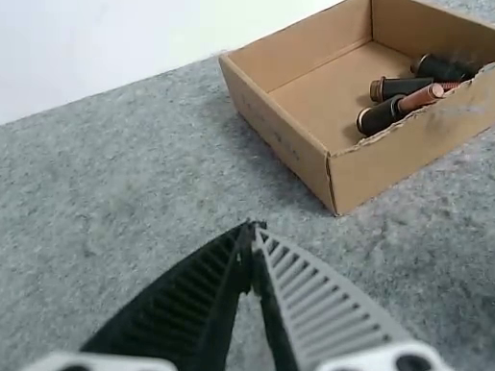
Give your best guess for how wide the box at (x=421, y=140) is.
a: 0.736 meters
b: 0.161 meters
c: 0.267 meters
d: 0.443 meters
b
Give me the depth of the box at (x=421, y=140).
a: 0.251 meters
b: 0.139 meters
a
